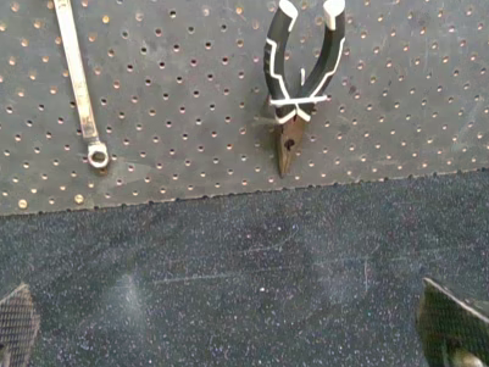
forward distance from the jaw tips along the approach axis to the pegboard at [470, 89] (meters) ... 0.293
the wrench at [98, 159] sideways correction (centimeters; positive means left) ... 12.2
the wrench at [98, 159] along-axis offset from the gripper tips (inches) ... 9.5
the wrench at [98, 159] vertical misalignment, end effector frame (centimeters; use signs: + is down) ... 8.5
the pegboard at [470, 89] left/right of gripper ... right
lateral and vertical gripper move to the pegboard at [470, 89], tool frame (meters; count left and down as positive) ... -0.213, 0.029
